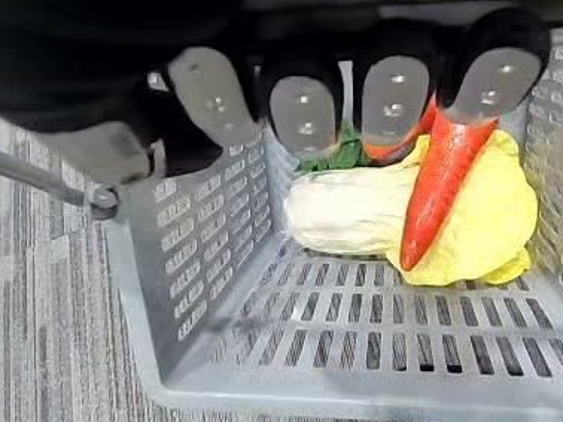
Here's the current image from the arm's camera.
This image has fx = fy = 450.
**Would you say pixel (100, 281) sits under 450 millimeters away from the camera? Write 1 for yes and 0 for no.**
0

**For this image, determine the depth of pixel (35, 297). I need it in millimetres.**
782

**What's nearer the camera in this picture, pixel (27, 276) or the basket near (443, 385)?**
basket near (443, 385)

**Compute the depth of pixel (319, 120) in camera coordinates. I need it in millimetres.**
82

